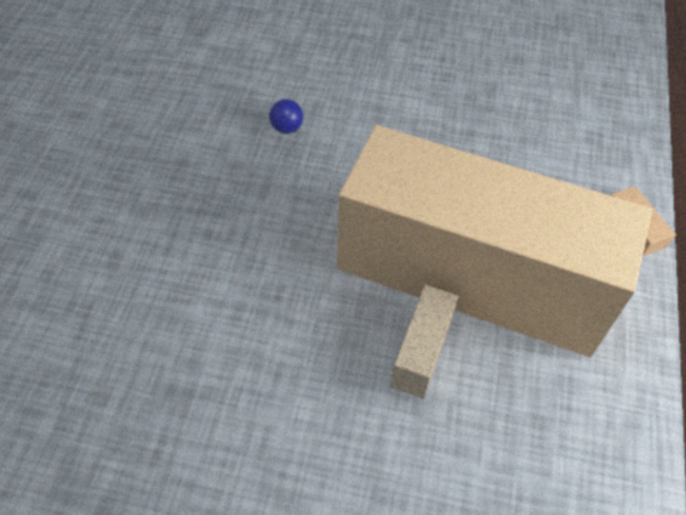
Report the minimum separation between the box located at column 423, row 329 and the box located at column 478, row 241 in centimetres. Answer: 1.1
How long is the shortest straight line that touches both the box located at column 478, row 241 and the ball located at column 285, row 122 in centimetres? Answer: 12.4
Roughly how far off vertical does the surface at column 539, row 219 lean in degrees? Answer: 90
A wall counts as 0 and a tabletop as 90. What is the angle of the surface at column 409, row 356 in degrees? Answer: 90
